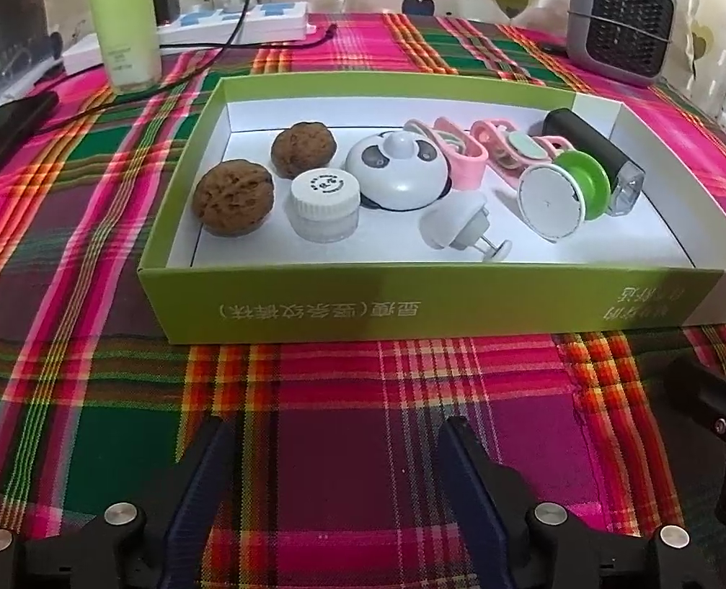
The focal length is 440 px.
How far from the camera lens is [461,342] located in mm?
145

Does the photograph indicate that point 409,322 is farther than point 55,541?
Yes

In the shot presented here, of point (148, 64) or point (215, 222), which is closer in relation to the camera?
point (215, 222)

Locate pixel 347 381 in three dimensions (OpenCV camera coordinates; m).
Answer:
(-0.005, 0.027, 0.134)

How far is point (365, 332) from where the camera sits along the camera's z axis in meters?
0.139

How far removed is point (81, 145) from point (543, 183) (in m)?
0.267

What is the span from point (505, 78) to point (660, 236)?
193mm

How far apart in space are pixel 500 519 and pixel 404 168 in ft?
0.472

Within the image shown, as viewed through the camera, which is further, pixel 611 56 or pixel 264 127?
pixel 611 56

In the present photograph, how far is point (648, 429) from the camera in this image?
0.411 ft

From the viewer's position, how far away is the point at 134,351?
0.447ft

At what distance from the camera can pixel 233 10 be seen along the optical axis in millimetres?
365

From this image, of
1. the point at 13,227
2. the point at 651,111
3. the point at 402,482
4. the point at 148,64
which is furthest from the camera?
the point at 651,111

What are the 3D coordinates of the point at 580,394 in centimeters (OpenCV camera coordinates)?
(7.3, 3.3, 13.4)

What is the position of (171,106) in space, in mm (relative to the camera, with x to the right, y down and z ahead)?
(-127, -129, 262)

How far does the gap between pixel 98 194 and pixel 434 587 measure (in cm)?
22.6

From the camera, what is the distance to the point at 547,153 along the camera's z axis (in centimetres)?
19.8

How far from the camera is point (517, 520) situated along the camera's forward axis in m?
0.073

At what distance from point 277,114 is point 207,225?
96 mm

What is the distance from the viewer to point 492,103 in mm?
227

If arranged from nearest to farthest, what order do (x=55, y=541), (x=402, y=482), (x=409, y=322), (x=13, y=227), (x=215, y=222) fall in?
1. (x=55, y=541)
2. (x=402, y=482)
3. (x=409, y=322)
4. (x=215, y=222)
5. (x=13, y=227)

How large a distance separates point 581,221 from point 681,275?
0.159 feet

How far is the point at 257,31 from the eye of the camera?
13.76 inches
